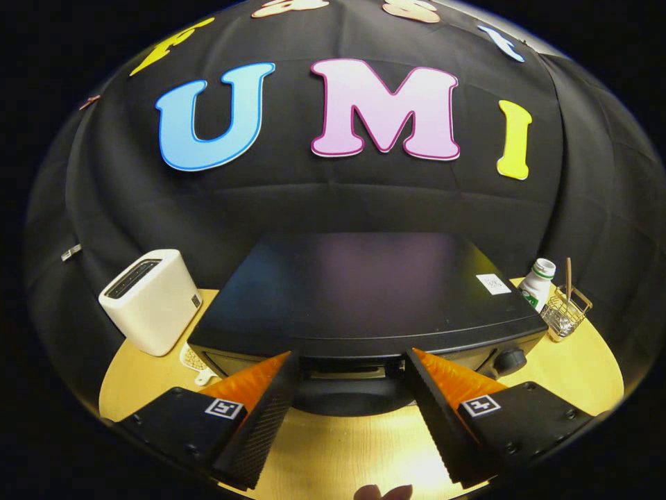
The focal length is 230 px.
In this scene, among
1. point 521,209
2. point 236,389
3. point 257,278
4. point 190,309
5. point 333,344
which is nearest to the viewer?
point 236,389

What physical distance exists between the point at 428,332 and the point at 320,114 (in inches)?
20.59

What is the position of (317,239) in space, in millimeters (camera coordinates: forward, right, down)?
(316, -22, -17)

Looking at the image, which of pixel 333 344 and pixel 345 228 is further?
pixel 345 228

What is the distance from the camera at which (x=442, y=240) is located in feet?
0.972

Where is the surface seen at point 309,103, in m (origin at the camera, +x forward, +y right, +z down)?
(0.419, -0.064, -0.385)

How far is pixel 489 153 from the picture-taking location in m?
0.480

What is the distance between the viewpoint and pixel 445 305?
17.7 cm

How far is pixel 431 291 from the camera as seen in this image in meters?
0.197

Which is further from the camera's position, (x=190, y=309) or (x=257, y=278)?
(x=190, y=309)

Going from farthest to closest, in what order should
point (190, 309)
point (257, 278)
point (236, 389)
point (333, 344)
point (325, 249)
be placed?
point (190, 309)
point (325, 249)
point (257, 278)
point (333, 344)
point (236, 389)

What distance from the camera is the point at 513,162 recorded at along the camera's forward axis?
48.5cm

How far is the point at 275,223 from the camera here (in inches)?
22.10

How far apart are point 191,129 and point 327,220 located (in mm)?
473

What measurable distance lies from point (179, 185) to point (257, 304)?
518mm

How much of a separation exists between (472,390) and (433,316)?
10.0cm

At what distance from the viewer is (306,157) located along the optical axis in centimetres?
48.7

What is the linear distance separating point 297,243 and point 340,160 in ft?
0.983

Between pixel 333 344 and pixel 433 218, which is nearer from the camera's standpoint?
pixel 333 344

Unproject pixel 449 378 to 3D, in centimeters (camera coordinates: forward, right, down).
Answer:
(8.7, 5.8, 7.5)

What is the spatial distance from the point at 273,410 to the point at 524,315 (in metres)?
0.220

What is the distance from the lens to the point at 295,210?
549mm

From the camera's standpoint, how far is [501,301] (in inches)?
6.68
